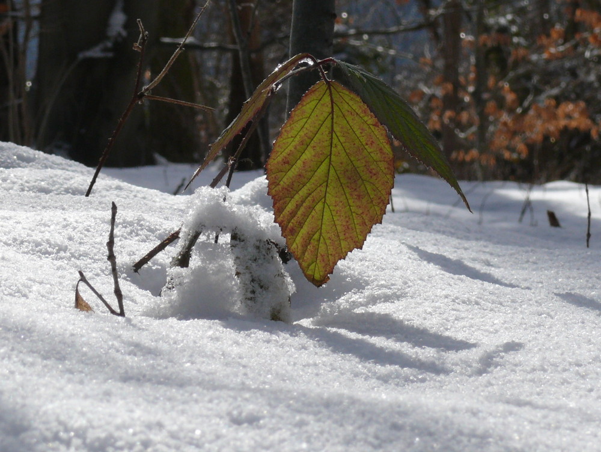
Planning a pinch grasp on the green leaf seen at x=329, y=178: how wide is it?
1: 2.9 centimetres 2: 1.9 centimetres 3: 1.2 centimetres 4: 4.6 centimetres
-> 4: 4.6 centimetres
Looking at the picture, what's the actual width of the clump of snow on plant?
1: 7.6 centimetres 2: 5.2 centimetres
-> 2: 5.2 centimetres
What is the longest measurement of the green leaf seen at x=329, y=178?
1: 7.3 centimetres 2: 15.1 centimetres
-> 1: 7.3 centimetres
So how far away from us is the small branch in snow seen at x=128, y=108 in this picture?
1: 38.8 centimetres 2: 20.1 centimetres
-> 1: 38.8 centimetres
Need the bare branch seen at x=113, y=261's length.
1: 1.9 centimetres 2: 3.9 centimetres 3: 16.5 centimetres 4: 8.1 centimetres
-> 2: 3.9 centimetres
